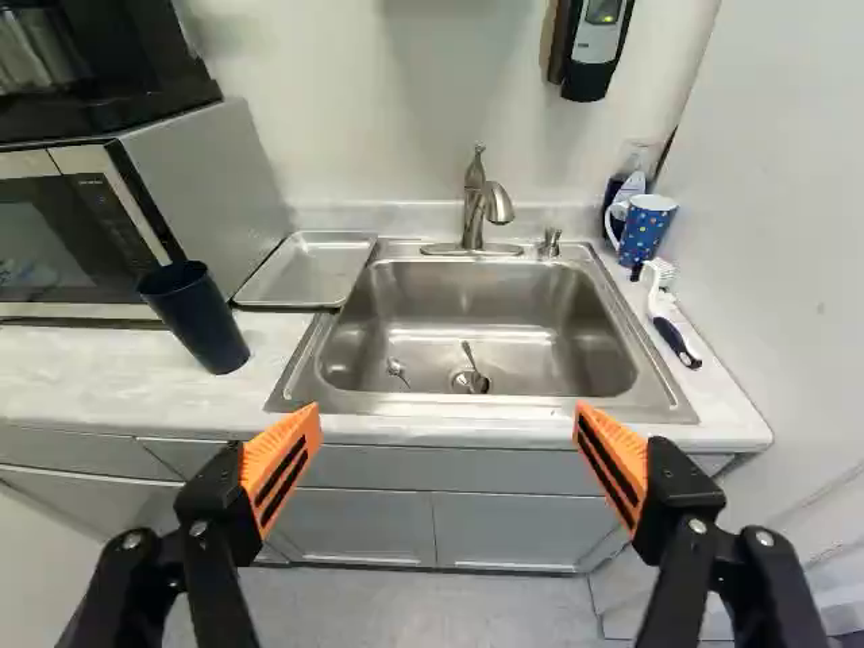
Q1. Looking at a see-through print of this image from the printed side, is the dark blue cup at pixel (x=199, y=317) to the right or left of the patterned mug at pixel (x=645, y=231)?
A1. left

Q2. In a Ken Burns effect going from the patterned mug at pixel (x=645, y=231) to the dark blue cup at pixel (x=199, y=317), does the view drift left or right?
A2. left

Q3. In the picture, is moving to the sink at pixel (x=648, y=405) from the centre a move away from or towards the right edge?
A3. towards

